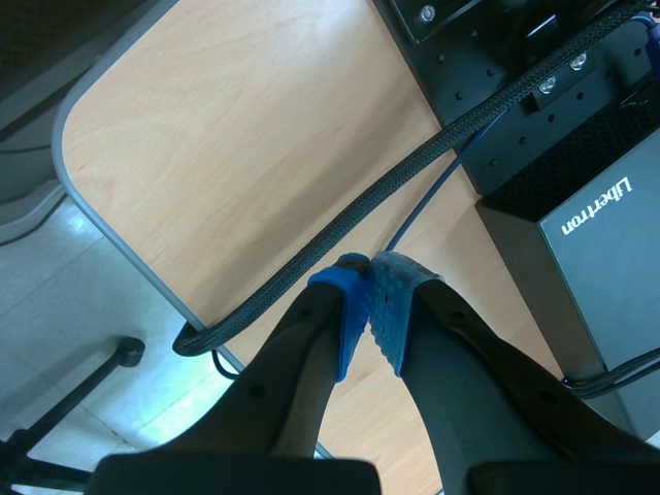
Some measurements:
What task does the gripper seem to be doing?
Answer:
It seems to be handling a thin dark blue cable above the table.
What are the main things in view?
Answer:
Gripper with blue tips, wooden tabletop, cables, dark box with white lettering, black perforated metal plate, tiled floor
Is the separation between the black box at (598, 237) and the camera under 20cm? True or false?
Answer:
False.
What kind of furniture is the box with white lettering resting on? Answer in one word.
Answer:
Table
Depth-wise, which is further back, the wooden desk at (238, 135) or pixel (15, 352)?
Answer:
pixel (15, 352)
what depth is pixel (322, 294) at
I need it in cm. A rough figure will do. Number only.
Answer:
10
